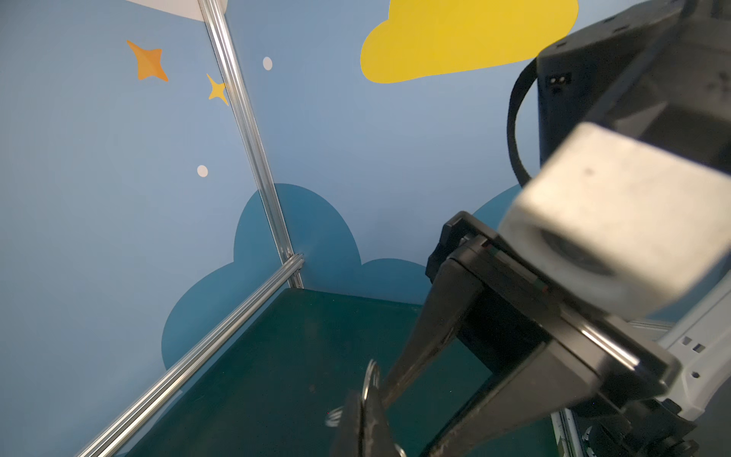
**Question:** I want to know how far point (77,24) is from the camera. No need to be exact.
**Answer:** Depth: 0.38 m.

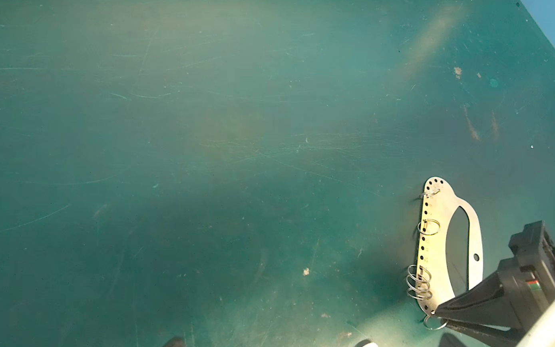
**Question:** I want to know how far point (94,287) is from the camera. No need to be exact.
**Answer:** Depth: 0.21 m.

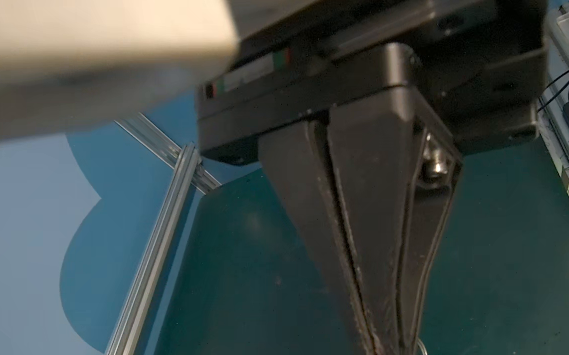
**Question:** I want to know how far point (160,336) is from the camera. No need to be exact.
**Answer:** Depth: 0.64 m.

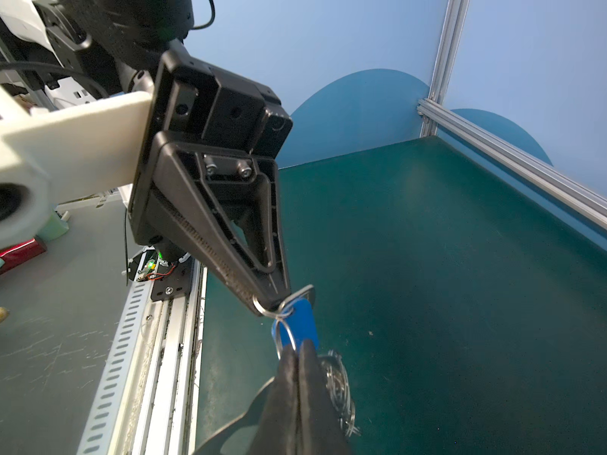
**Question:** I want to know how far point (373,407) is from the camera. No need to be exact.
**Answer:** Depth: 0.34 m.

